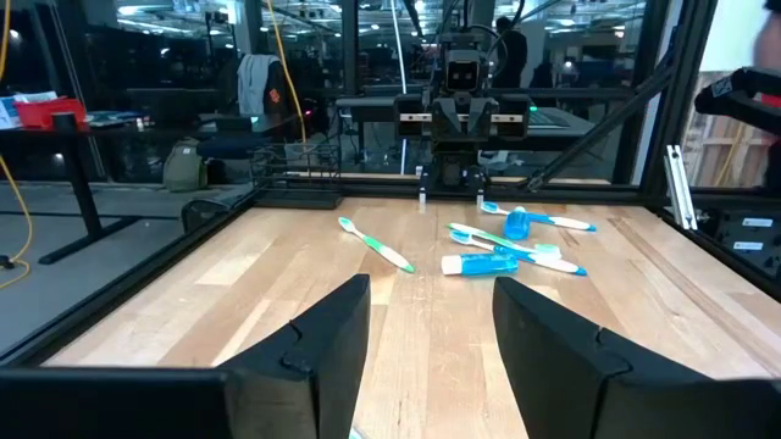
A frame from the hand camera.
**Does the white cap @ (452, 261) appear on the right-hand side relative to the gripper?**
yes

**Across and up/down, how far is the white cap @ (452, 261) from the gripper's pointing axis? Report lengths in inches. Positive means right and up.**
(2.4, -6.3)

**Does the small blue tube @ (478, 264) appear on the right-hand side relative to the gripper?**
yes

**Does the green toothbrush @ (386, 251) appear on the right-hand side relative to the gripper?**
no

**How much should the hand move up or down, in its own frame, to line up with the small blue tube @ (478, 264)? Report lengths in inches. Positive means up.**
-6.2

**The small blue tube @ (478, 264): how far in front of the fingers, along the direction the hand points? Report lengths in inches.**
13.6

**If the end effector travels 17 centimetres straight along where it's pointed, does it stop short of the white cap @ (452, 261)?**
yes

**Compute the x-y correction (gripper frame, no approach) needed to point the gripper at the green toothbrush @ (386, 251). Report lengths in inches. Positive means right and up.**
(-0.9, -6.4)

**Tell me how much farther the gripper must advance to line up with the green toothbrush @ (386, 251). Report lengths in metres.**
0.394

